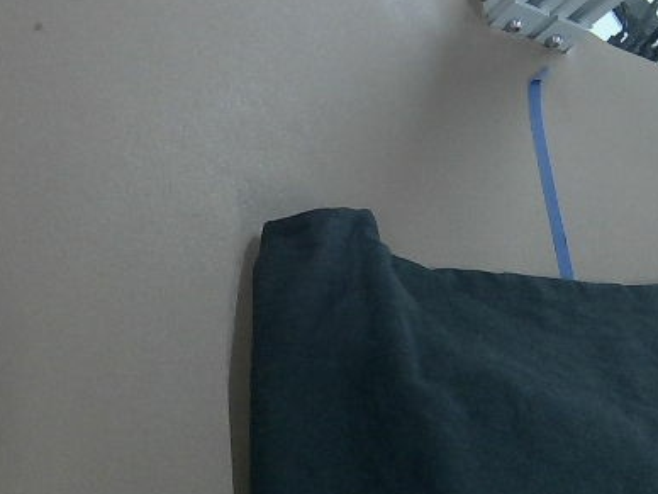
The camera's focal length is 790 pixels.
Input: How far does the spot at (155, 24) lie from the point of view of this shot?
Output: 34.6 cm
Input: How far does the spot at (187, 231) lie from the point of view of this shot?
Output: 31.5 cm
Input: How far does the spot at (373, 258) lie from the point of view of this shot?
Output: 32.4 cm
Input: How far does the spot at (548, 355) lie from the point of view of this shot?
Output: 38.3 cm
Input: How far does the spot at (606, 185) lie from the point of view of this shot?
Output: 47.1 cm
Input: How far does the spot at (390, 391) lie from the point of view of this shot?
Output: 30.5 cm
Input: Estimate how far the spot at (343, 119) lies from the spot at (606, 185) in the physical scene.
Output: 18.0 cm
